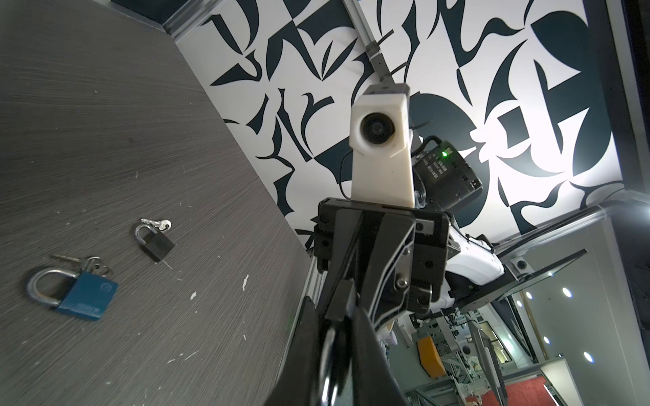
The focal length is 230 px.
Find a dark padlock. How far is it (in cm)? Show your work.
Pixel: (159, 246)
Endpoints: (137, 226), (166, 254)
Size in pixels = sqrt((166 - 137)**2 + (254 - 226)**2) = 40 px
Real size ~ 5.3 cm
Distance = focal length * real size / size in pixels = 230 * 5.3 / 40 = 30.5 cm
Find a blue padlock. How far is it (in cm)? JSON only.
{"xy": [86, 300], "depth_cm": 22.7}
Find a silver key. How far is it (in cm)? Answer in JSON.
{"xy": [163, 224], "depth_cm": 34.2}
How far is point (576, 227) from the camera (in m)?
0.68
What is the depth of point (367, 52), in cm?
60.7
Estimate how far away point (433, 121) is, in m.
0.65
